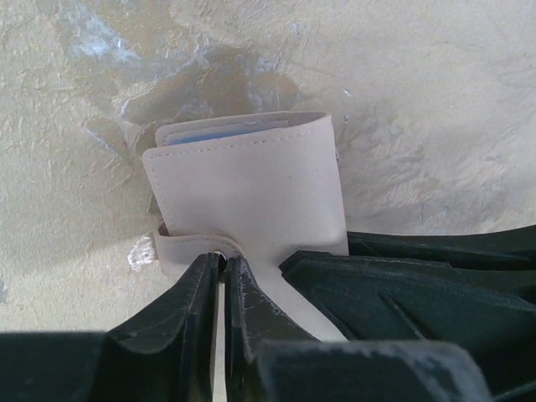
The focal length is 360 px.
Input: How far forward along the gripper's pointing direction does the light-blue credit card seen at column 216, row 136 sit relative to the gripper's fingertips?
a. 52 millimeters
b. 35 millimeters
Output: b
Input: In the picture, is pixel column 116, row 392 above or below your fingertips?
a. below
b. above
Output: a
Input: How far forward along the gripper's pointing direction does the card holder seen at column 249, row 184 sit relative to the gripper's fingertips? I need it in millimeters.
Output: 18 millimeters.
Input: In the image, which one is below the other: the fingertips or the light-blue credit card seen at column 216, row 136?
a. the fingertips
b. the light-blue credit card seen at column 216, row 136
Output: a
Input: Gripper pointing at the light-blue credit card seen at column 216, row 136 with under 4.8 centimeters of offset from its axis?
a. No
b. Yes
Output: b
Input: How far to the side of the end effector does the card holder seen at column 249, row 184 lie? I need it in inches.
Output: Right: 0.4 inches.
